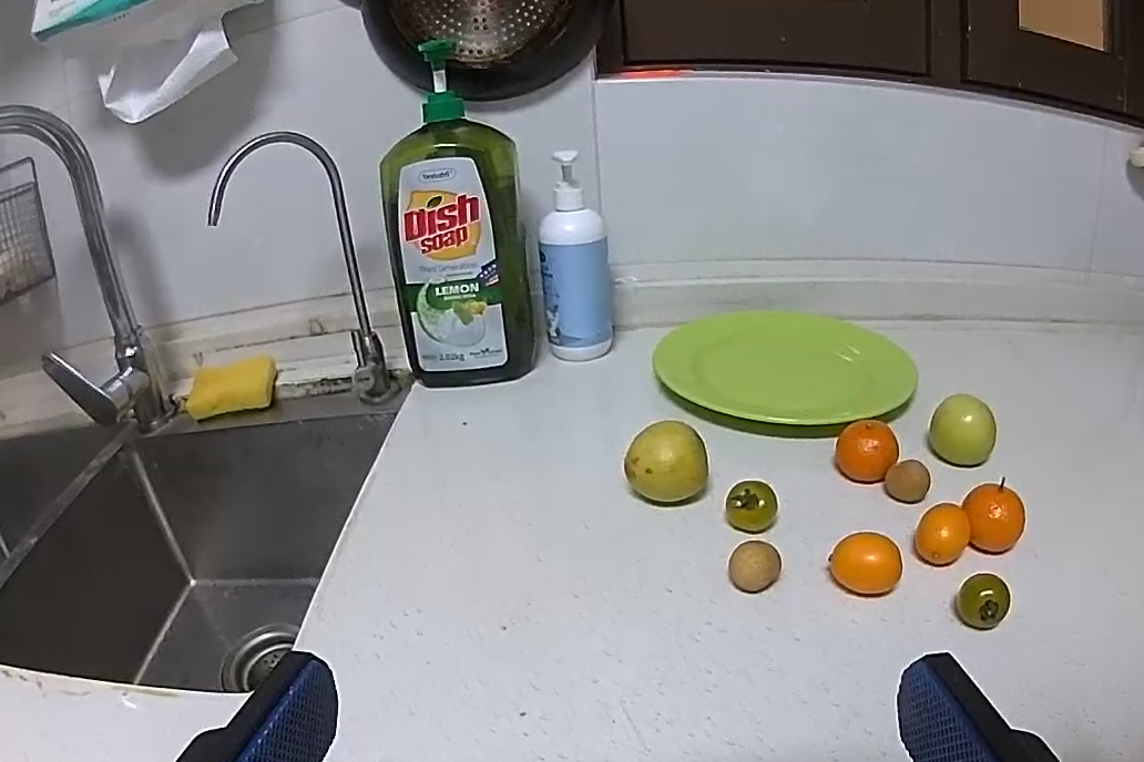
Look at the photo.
> Turn the photo upside down with a half-turn. Is the dish soap bottle at (466, 245) then to the right or left of the yellow sponge at (230, 389)?
left
> For the yellow sponge at (230, 389) to have a larger x coordinate than the yellow-green pear at (665, 463), which way must the x-axis increase across the image: left or right?
left
